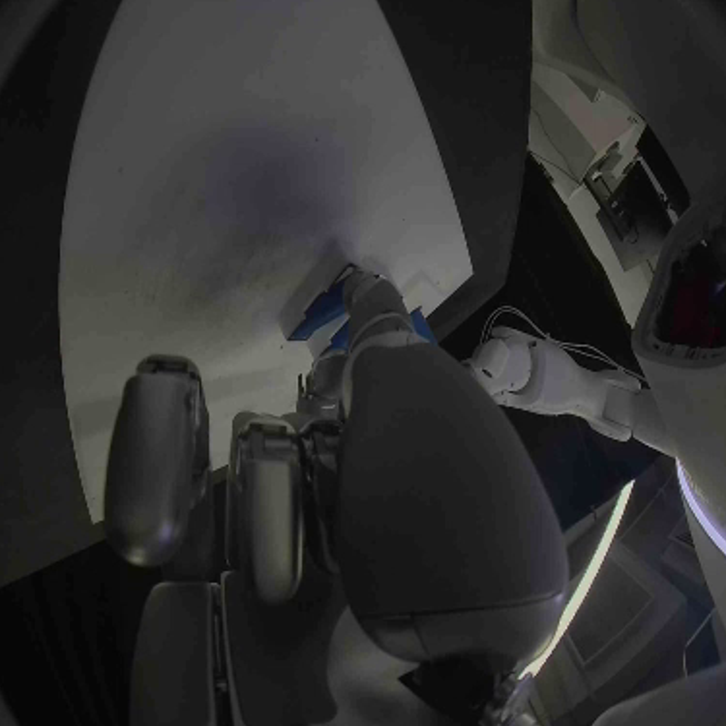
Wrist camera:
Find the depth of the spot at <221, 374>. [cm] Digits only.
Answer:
16.3
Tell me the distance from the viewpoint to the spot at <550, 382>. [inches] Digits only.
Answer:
16.2
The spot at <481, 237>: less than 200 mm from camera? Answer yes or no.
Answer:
no
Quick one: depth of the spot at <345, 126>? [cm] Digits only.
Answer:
8.9
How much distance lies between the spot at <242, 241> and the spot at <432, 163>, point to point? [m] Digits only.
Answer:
0.112
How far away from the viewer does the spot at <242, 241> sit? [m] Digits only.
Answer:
0.101
